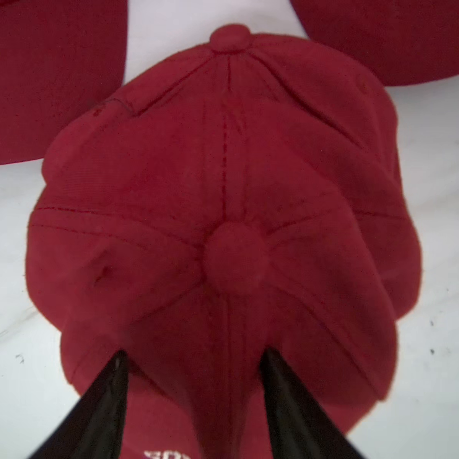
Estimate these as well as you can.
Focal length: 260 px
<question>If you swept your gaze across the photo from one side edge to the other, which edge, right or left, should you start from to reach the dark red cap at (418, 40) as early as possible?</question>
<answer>Right</answer>
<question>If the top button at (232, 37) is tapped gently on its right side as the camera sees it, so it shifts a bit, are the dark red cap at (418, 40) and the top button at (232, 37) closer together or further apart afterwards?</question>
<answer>Further apart</answer>
